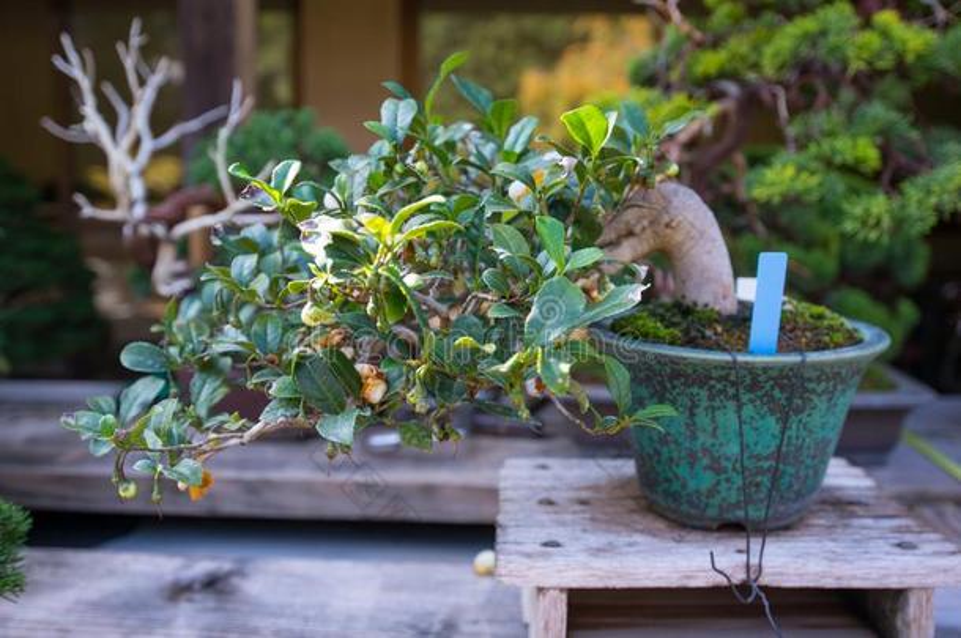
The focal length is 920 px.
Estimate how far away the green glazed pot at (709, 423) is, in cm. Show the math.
Edge pixels: (601, 338), (889, 338)
Physical span ≈ 26.8 cm
Span in the image = 889 − 601 = 288 px
Distance from the camera = focal length × physical span ÷ span in the image = 920 × 26.8 ÷ 288 = 85.6 cm
